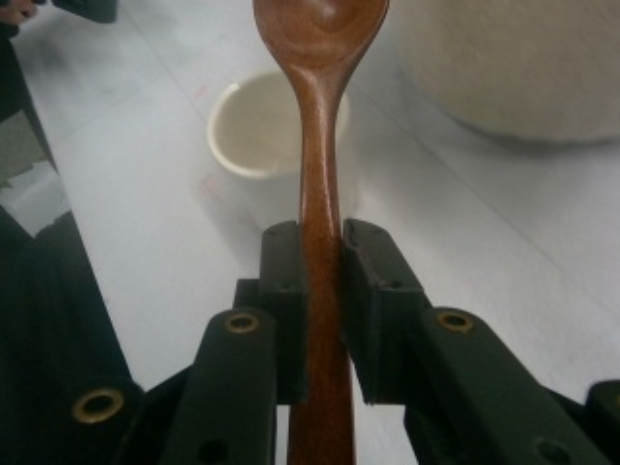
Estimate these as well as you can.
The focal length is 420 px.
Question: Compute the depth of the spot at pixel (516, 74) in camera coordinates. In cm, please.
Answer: 17.4 centimeters, roughly.

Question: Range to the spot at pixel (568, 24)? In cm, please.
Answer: It's about 14.8 centimeters away.

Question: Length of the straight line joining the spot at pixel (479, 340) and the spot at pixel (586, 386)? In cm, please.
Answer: Close to 14.6 centimeters.

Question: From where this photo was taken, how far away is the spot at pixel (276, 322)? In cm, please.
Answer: It's about 7.2 centimeters away.

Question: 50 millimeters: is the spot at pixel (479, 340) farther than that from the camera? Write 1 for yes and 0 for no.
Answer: 1

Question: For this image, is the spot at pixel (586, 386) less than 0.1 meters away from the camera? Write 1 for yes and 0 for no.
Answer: 0

